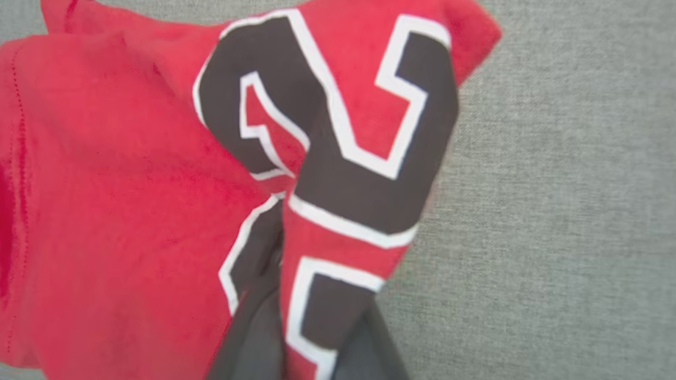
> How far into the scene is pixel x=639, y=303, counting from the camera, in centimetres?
14.4 cm
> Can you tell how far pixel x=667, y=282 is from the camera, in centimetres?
14.3 cm
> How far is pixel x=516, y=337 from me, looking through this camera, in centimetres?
14.9 cm
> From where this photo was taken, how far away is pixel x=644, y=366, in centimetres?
14.2 cm
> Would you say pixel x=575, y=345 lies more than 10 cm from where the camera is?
Yes
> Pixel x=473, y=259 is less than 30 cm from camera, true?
Yes
